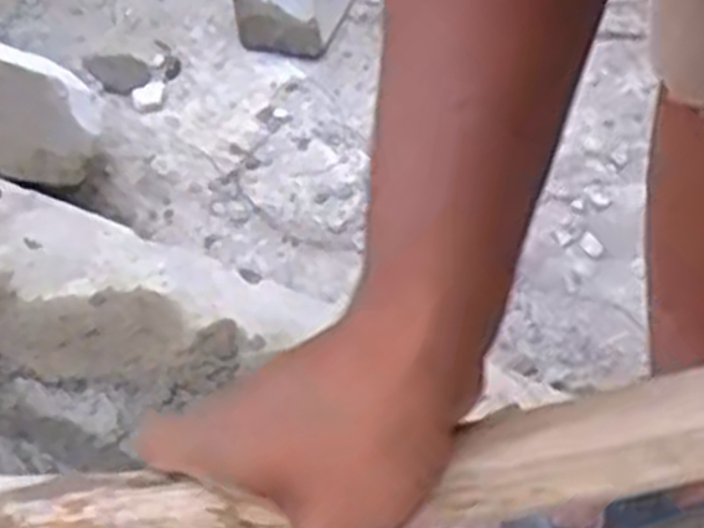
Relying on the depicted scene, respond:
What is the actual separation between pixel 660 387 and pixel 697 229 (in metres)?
0.30

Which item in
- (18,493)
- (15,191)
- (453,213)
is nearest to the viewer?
(453,213)

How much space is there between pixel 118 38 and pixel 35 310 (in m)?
0.54

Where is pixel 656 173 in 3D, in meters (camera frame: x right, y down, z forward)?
(0.169, -0.048, 0.631)

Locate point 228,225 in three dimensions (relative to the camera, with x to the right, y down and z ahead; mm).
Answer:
(-126, -37, 1098)

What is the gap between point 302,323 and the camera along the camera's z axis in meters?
0.88

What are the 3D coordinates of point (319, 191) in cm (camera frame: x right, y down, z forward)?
(-3.6, -7.2, 113.7)

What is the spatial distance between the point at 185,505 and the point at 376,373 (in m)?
0.10

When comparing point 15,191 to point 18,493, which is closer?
point 18,493

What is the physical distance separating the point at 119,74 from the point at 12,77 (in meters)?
0.32

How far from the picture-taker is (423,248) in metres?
0.32

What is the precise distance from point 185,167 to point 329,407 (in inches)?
33.44

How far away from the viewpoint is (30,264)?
912 mm

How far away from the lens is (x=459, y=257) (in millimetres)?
328

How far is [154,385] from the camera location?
824 mm

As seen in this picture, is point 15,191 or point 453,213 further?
point 15,191

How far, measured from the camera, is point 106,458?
811mm

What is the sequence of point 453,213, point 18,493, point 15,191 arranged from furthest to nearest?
point 15,191 > point 18,493 > point 453,213

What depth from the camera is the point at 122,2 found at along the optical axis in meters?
1.36

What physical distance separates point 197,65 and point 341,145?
218mm

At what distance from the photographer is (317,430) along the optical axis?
0.33m

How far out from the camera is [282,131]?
1206mm
